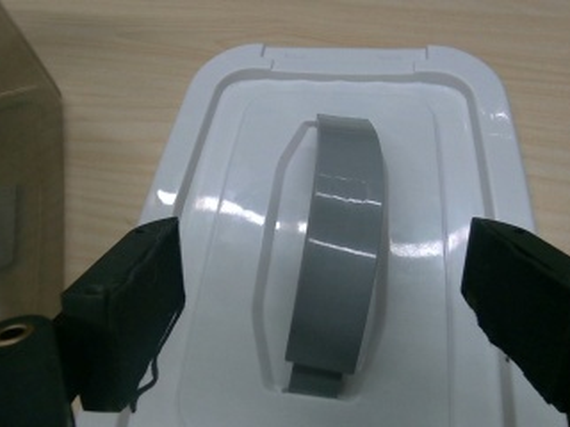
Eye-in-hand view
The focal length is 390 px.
From the viewpoint of this photo, point (565, 52) is 217 mm away.
From the lens, the white lid at (341, 221) is about 132 mm away.
distance from point (93, 299) to the white lid at (341, 221) is roughly 86 mm
Of point (93, 299) and point (54, 267), the camera is closer to point (93, 299).
Along the camera's viewing axis, point (230, 68) is 234 mm out.
The camera is separated from point (122, 43) by 260 mm.
